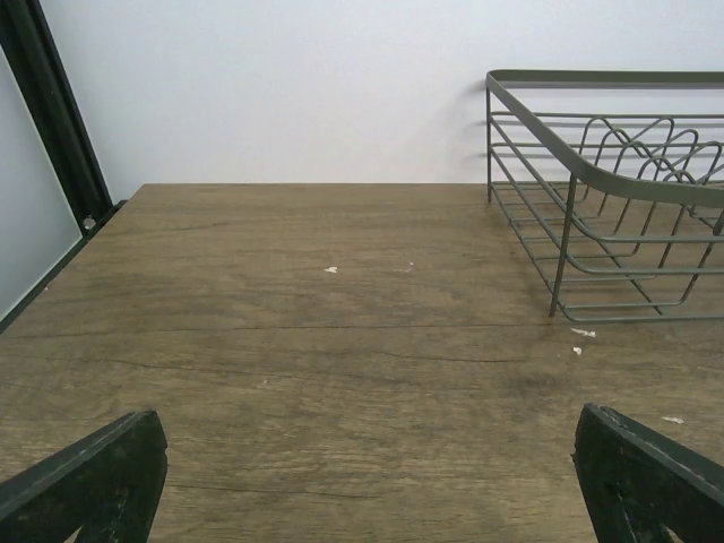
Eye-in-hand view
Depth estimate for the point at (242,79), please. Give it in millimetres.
~417 mm.
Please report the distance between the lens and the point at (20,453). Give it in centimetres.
~21.7 cm.
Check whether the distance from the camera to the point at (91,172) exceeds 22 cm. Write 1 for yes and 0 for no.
1
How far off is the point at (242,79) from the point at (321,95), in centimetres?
~7.6 cm.
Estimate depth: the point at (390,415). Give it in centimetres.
~23.6 cm.
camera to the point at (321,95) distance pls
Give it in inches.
~16.8 in.
